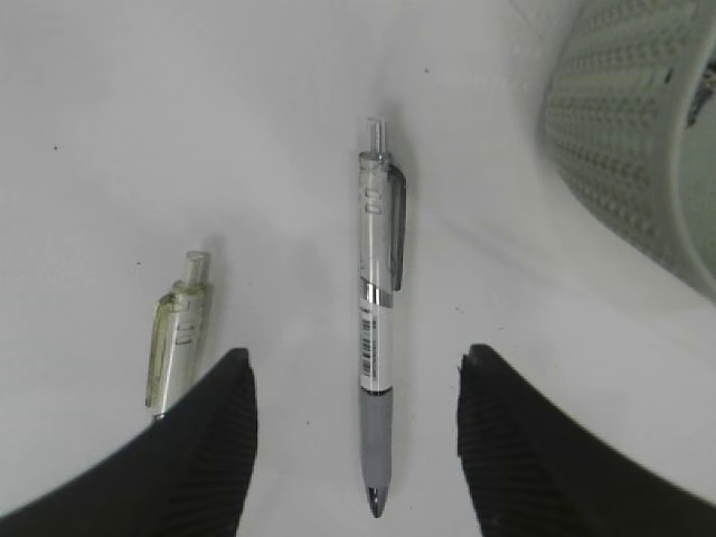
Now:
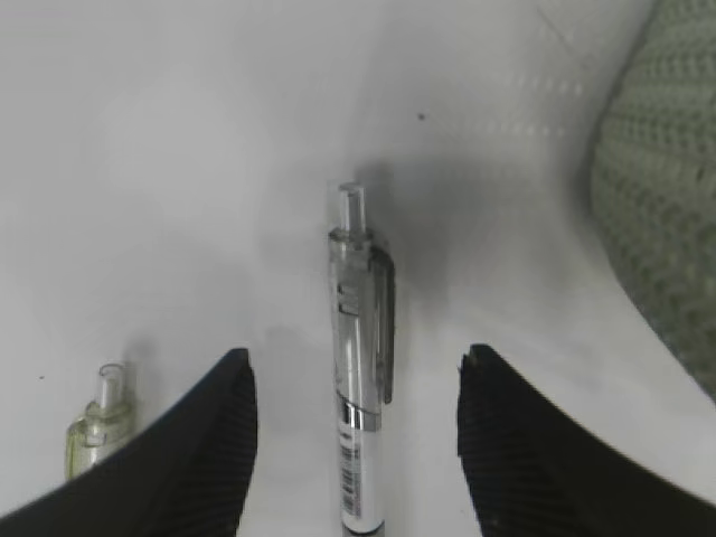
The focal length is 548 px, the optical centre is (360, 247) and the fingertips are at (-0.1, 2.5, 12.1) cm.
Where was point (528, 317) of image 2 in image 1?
[502, 223]
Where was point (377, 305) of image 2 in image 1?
[393, 210]
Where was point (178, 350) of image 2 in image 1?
[242, 244]
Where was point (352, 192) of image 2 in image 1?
[377, 122]
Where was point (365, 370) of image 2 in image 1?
[382, 258]
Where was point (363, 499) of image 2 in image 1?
[378, 363]
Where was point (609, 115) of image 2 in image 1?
[557, 74]
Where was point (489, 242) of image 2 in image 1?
[475, 164]
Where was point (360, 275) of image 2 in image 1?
[382, 183]
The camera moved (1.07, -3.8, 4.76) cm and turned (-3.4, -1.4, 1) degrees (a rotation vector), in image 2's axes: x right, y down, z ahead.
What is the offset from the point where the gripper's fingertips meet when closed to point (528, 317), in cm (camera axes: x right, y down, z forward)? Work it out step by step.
Same point in image 1: (502, 223)
Lens distortion: small
Corrected for the turn = (502, 223) rotated by (3.4, 1.4, -1) degrees = (516, 187)
Disparity in y = 187 - 317 = -130 px
Pixels from centre = 187 - 247 = -60 px
Depth = (focal length * move down - pixels from centre * move ahead) / disparity = (548 * (-3.8) - (-60) * 4.76) / (-130) = (-2082.4 - (-285.6)) / (-130) = -1796.8 / (-130) = 13.8 cm
Right of the camera = (x - centre x) * depth / focal length = (528 - 360) * 13.8 / 548 = 4.2 cm
Down from the camera = (y - centre y) * depth / focal length = (317 - 247) * 13.8 / 548 = 1.8 cm
From the fingertips = (right, down, depth) - fingertips = (4.2, 1.8, 13.8) - (-0.1, 2.5, 12.1) = (4.3, -0.7, 1.7) cm
Between the fingers? no
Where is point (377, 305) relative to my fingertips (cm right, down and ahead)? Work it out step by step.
Same point in image 1: (393, 210)
Lens distortion: small
Corrected for the turn = (393, 210) rotated by (3.4, 1.4, -1) degrees = (406, 176)
Disparity in y = 176 - 305 = -129 px
Pixels from centre = 176 - 247 = -71 px
Depth = (focal length * move down - pixels from centre * move ahead) / disparity = (548 * (-3.8) - (-71) * 4.76) / (-129) = (-2082.4 - (-337.96)) / (-129) = -1744.44 / (-129) = 13.5 cm
Right of the camera = (x - centre x) * depth / focal length = (377 - 360) * 13.5 / 548 = 0.4 cm
Down from the camera = (y - centre y) * depth / focal length = (305 - 247) * 13.5 / 548 = 1.4 cm
From the fingertips = (right, down, depth) - fingertips = (0.4, 1.4, 13.5) - (-0.1, 2.5, 12.1) = (0.5, -1.1, 1.4) cm
Between the fingers? no
